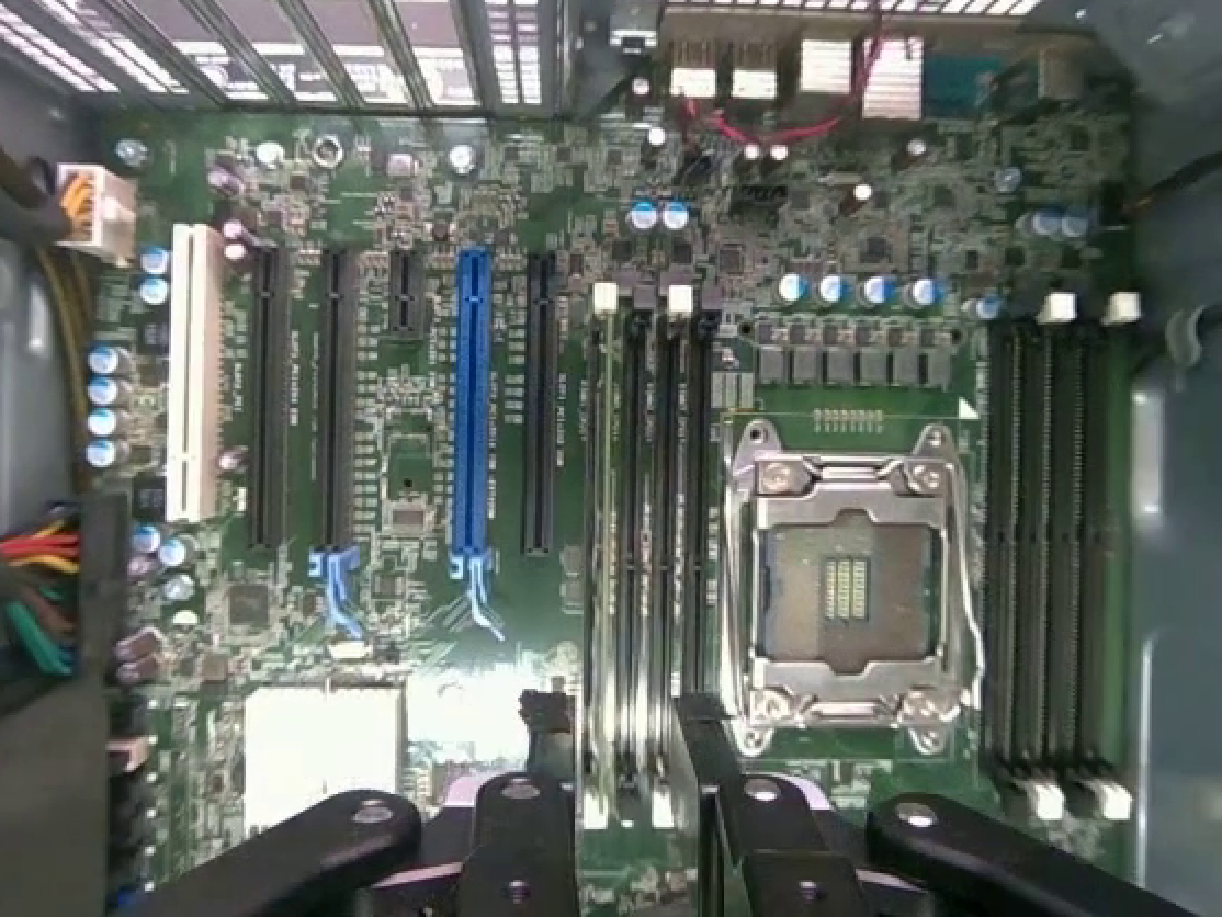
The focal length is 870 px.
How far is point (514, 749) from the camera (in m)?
0.26
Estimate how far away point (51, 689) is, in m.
0.22
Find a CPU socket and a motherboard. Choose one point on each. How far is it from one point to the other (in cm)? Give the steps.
CPU socket: at (843, 578), depth ≈ 26.5 cm
Motherboard: at (615, 413), depth ≈ 26.4 cm
Difference across the image ≈ 8.7 cm
Depth difference = 26.5 − 26.4 = 0.1 cm
Distance = √(difference across the image² + depth difference²) = √(8.7² + 0.1²) = 8.7 cm
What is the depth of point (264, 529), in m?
0.25
